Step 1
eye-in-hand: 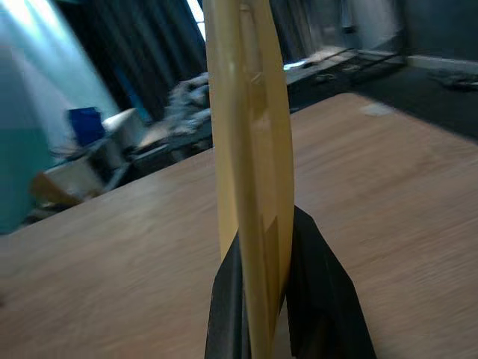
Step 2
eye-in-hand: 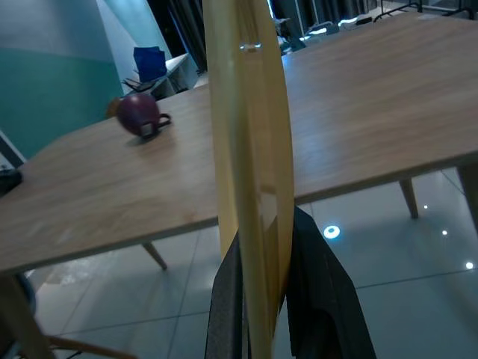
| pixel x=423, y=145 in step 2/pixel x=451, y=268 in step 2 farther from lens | pixel x=451, y=268 in step 2 |
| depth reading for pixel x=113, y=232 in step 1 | 410 millimeters |
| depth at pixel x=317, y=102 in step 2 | 422 millimeters |
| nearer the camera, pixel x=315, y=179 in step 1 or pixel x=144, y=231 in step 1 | pixel x=315, y=179 in step 1 |
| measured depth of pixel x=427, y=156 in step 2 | 249 millimeters |
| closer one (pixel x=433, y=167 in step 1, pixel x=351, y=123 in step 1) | pixel x=433, y=167 in step 1 |
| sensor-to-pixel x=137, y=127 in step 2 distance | 592 millimeters |
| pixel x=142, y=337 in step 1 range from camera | 232 millimeters |
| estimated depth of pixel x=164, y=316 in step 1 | 242 millimeters |
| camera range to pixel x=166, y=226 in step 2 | 316 millimeters |
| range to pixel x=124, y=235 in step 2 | 330 millimeters |
